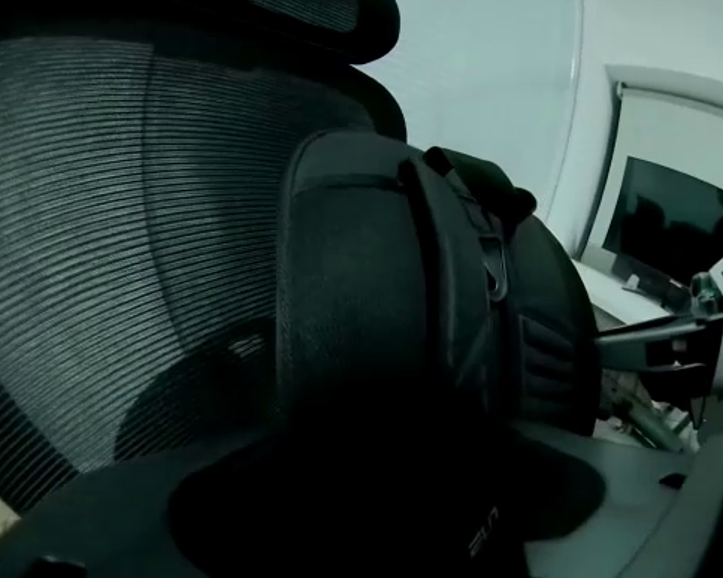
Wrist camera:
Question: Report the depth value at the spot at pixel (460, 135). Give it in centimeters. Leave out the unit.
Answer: 47.9

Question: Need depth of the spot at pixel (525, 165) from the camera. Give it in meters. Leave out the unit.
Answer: 0.586

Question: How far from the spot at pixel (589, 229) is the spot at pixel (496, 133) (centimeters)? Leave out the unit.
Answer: 97.9

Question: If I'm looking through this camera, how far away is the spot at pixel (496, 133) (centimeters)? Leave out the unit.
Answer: 50.7

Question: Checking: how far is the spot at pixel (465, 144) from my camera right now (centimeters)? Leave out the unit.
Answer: 49.3

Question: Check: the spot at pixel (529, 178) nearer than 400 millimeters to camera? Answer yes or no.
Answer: No

